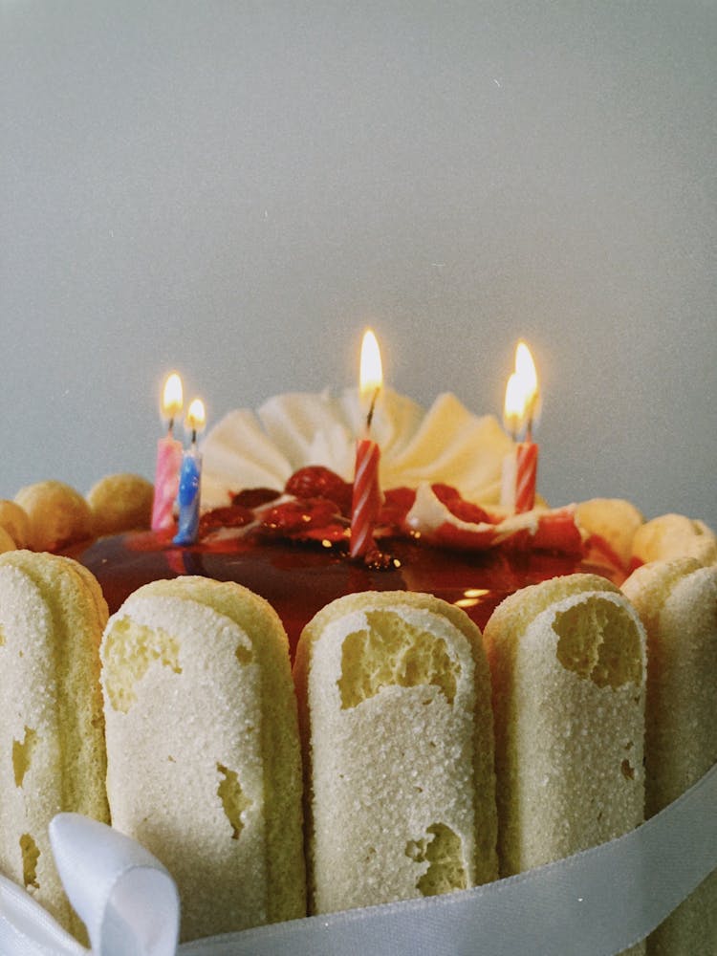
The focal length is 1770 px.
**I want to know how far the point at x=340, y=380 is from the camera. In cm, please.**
Maybe 66.2 cm.

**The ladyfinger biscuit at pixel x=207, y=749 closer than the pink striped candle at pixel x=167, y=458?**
yes

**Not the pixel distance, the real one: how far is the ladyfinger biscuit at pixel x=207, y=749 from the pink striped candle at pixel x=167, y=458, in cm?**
I get 15.7 cm.

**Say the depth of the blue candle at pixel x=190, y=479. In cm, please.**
Maybe 46.2 cm.

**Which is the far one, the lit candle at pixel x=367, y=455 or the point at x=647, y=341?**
Probably the point at x=647, y=341.

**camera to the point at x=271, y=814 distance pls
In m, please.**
0.369 m, roughly.

